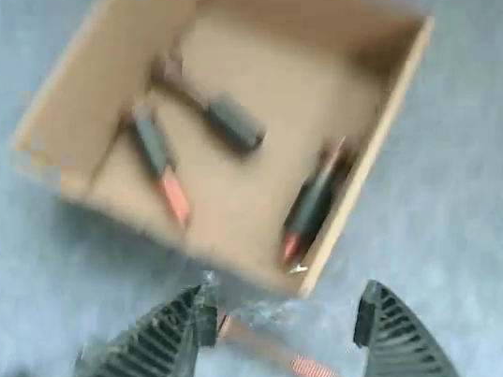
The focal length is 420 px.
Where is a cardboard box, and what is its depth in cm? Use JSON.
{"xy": [318, 60], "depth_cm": 25.3}
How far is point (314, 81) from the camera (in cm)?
25.1
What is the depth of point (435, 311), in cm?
22.3
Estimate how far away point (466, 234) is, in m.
0.230
